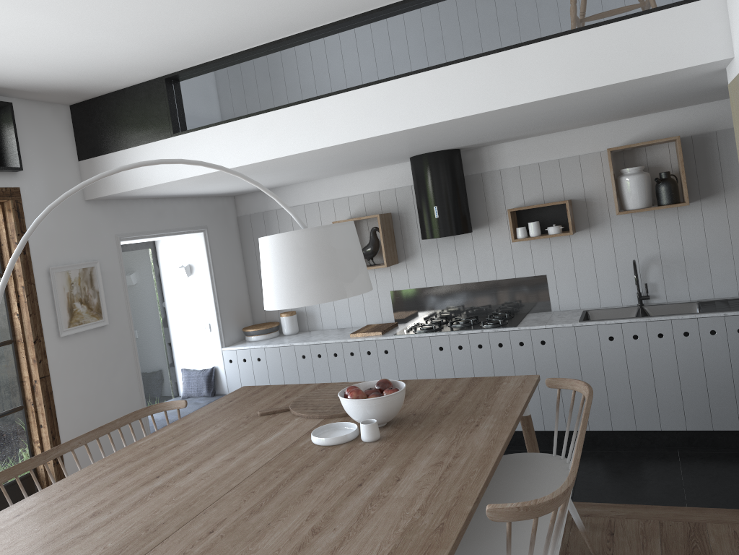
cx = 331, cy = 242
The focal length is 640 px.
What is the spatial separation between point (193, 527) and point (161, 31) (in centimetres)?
247

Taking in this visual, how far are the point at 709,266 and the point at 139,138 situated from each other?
4.15m

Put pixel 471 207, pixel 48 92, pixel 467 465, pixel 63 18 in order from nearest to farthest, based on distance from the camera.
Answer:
pixel 467 465 → pixel 63 18 → pixel 48 92 → pixel 471 207

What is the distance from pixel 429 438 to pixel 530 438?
2.98 ft

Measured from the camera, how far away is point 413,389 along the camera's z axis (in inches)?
135

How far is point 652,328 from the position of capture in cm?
429

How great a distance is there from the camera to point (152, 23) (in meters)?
3.26

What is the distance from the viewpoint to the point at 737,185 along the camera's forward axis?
14.8ft

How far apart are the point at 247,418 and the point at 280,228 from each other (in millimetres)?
2954

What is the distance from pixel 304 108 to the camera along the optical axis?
12.5ft

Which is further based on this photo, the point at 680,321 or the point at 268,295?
the point at 680,321

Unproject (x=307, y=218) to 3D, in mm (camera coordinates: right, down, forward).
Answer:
(-235, -232, 5995)

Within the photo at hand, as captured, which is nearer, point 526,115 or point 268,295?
point 268,295

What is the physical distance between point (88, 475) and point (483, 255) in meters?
3.53

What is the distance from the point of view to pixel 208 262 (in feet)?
19.2

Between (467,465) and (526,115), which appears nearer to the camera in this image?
(467,465)

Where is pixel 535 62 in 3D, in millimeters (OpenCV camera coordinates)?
(1019, -912, 3220)

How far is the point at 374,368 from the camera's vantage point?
5202 mm

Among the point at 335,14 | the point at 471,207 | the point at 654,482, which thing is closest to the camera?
the point at 335,14

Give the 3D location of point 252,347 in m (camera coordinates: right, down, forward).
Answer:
(-0.72, 0.93, 5.70)

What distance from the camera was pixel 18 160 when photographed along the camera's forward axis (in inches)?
162

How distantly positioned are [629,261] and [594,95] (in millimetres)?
1948

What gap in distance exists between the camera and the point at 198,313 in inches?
234
